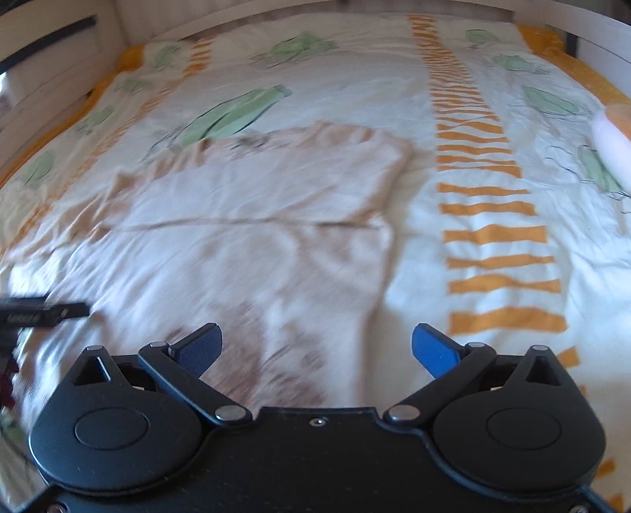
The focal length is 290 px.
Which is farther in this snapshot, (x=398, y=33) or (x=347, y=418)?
(x=398, y=33)

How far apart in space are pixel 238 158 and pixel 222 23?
104.0 centimetres

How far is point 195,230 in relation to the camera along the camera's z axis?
0.272 m

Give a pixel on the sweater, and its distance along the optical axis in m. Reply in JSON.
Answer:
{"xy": [256, 236], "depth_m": 0.249}

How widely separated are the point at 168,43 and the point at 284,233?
127.5 centimetres

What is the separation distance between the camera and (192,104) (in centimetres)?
62.0

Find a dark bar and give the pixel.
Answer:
(43,312)

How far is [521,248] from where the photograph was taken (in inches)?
7.54

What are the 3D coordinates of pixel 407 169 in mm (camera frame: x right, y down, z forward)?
(90, -90, 282)

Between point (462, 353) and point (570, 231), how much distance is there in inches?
8.18

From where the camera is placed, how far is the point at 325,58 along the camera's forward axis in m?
0.665

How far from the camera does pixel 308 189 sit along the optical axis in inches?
10.73

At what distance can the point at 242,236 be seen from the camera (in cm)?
25.3

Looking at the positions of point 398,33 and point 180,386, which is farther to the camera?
point 398,33

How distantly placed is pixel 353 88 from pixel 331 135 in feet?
0.671

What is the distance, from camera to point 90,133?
2.084 feet

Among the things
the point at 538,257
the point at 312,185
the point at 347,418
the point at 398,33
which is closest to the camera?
the point at 347,418

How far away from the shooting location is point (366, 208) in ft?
0.779

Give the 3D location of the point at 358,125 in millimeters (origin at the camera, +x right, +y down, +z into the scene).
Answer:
(49, -166, 341)
